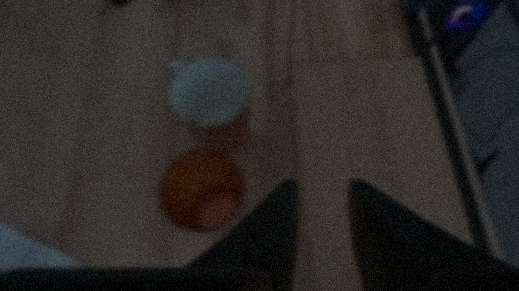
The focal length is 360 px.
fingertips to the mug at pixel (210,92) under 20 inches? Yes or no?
Yes
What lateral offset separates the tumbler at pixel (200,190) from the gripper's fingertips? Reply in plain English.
The arm's lateral step to align the jaws with the tumbler at pixel (200,190) is 5.0 inches left.
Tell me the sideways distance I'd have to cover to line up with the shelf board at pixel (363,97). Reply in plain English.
The left-right offset of the shelf board at pixel (363,97) with respect to the end effector is 3.4 inches right.
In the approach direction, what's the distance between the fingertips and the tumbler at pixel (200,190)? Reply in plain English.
Looking down the gripper's axis, the fingertips are behind the tumbler at pixel (200,190) by 11.5 inches.
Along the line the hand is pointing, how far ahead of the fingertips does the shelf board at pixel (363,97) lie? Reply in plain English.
The shelf board at pixel (363,97) lies ahead of the gripper tips, along the gripper axis, by 15.6 inches.
